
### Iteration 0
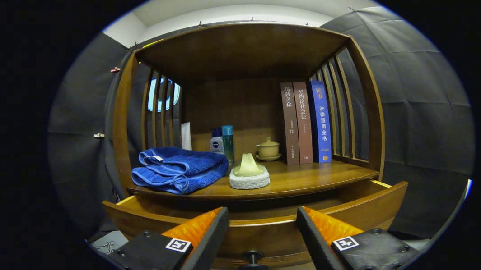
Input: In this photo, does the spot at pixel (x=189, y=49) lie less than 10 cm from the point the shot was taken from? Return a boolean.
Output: False
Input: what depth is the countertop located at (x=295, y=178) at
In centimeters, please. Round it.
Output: About 26 cm
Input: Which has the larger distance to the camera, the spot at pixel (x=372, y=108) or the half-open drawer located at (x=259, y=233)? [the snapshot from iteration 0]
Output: The spot at pixel (x=372, y=108)
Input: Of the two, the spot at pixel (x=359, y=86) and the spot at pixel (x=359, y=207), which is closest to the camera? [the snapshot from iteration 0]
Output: The spot at pixel (x=359, y=207)

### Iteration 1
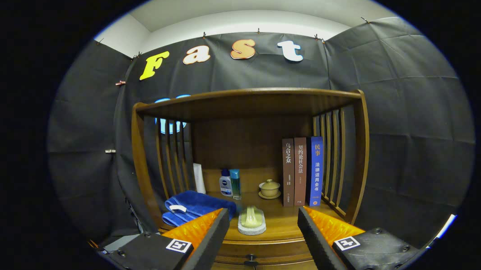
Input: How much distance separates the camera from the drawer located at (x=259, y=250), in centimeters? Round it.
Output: About 25 cm
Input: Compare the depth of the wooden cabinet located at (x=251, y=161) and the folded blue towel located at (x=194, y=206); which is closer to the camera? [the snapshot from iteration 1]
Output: The folded blue towel
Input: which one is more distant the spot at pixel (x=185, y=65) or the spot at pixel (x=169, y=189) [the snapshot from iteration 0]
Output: The spot at pixel (x=185, y=65)
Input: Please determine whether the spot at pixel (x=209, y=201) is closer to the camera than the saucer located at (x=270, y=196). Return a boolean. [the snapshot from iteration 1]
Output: True
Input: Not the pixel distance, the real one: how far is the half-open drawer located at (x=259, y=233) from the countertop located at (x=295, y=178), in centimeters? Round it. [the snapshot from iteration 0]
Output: About 17 cm
